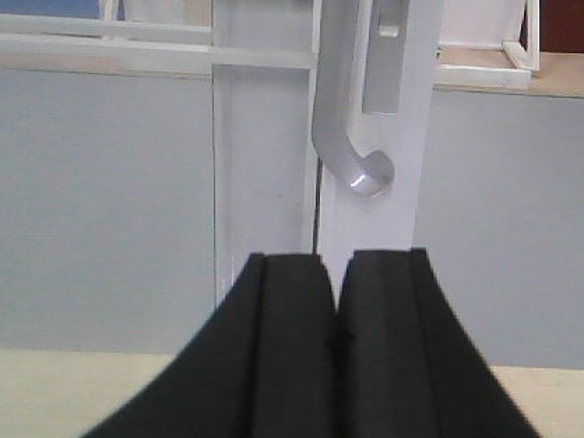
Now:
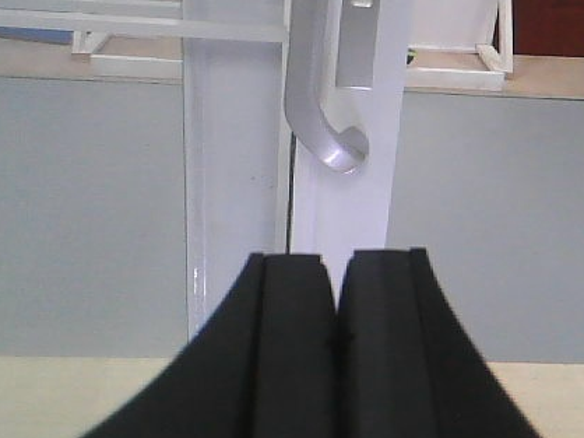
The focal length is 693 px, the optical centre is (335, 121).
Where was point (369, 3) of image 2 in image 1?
[396, 33]
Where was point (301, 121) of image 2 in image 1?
[326, 147]
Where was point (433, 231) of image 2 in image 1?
[457, 232]
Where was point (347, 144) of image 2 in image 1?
[372, 170]
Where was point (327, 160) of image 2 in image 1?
[352, 184]
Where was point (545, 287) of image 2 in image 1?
[569, 291]
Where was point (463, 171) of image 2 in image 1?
[488, 171]
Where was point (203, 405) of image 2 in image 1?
on the gripper
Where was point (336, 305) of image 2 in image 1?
on the gripper
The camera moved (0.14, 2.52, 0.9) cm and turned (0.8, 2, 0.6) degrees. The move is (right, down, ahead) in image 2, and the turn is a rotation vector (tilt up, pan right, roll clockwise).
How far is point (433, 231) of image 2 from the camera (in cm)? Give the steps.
Same point in image 1: (457, 232)
Lens distortion: small
Corrected for the turn = (457, 232) rotated by (-0.8, -2, -0.6) degrees = (434, 240)
Parallax in y = 240 - 231 = 9 px, too small to triangulate
Depth ≈ 183.3 cm
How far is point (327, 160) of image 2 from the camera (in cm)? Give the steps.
Same point in image 1: (352, 184)
Lens distortion: small
Corrected for the turn = (352, 184) rotated by (-0.8, -2, -0.6) degrees = (329, 194)
Parallax in y = 194 - 160 = 34 px
Pixels from centre = 194 - 121 = 73 px
Depth = (focal length * move down - pixels from centre * move ahead) / parallax = (693 * 2.52 - 73 * 0.9) / 34 = (1746.36 - 65.7) / 34 = 1680.66 / 34 = 49.4 cm
